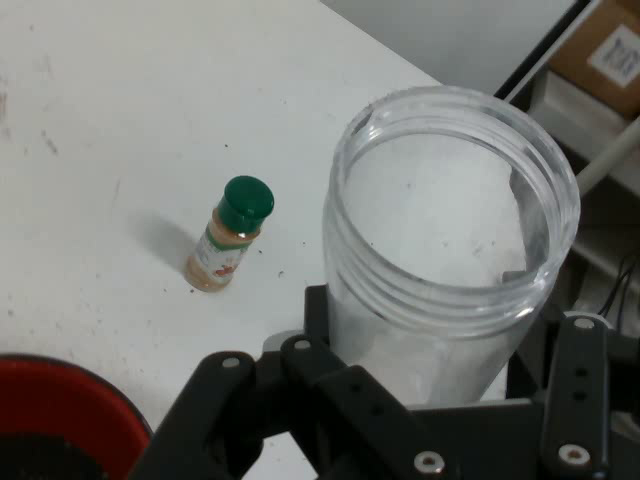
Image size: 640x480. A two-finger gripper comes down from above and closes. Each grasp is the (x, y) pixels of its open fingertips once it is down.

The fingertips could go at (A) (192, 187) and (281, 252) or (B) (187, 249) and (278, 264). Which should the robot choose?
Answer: A

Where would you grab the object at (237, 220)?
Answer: [[200, 200], [271, 242]]

